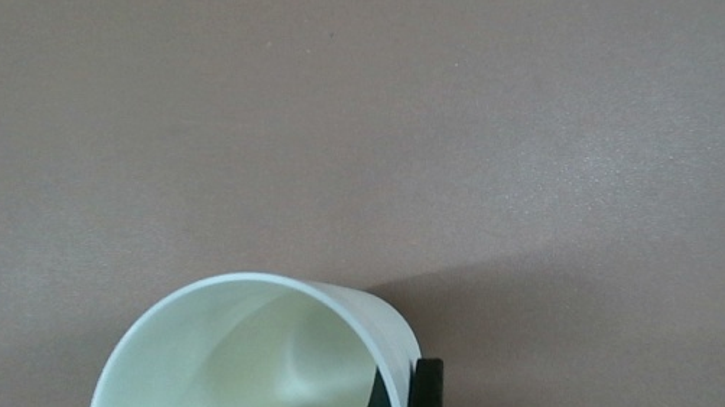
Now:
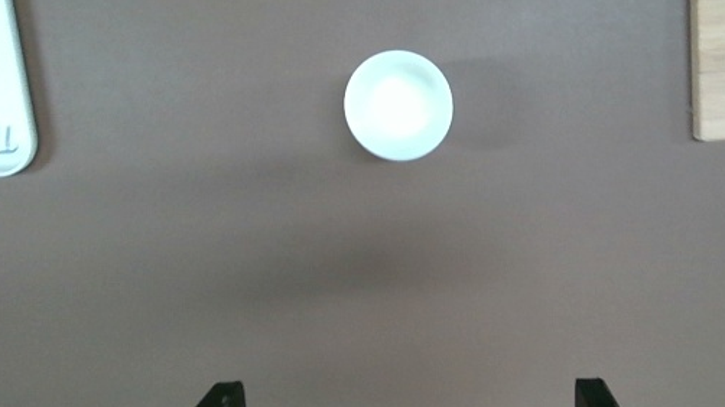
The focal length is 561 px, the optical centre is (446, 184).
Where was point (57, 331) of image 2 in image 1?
out of view
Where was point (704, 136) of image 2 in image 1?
out of view
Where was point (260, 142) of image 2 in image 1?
out of view
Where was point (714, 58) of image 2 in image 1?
out of view
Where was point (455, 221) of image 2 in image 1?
out of view
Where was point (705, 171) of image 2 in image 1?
out of view
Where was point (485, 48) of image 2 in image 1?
[514, 237]
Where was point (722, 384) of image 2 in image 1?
out of view
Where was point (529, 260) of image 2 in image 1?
out of view
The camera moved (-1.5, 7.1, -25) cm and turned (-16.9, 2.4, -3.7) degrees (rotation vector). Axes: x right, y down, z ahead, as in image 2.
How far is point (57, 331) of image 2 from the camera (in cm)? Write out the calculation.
Match in image 1: out of view, so can't triangulate
Estimated depth ≈ 52.2 cm
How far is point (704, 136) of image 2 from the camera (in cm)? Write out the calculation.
Match in image 1: out of view, so can't triangulate
Estimated depth ≈ 45.8 cm
